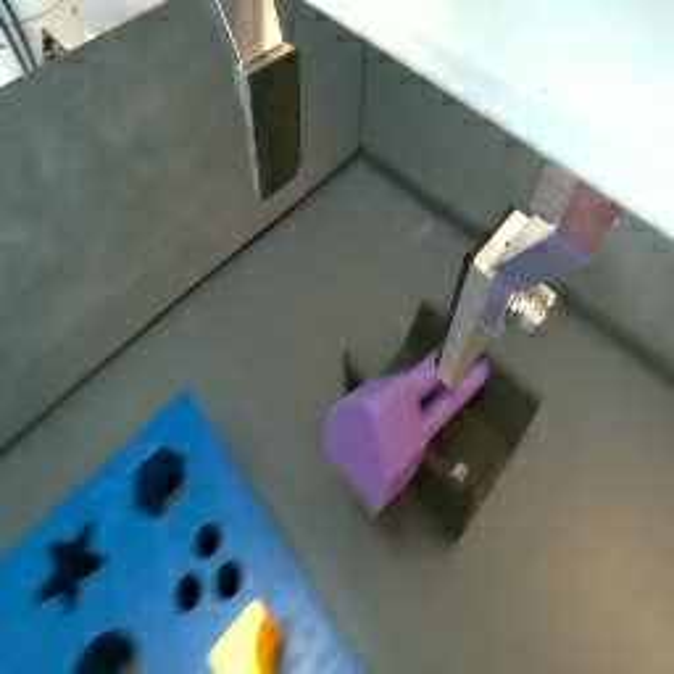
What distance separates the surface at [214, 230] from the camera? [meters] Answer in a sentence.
In this image, the depth of the surface at [214, 230] is roughly 0.466 m.
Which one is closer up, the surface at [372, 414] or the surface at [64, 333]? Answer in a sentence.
Of the surface at [372, 414] and the surface at [64, 333], the shallower in depth is the surface at [372, 414].
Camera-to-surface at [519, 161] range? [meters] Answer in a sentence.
The surface at [519, 161] has a depth from the camera of 0.435 m.
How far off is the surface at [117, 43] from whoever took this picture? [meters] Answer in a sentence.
The camera is separated from the surface at [117, 43] by 0.417 m.
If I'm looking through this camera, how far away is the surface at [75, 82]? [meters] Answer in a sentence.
The photo places the surface at [75, 82] at a depth of 0.402 m.
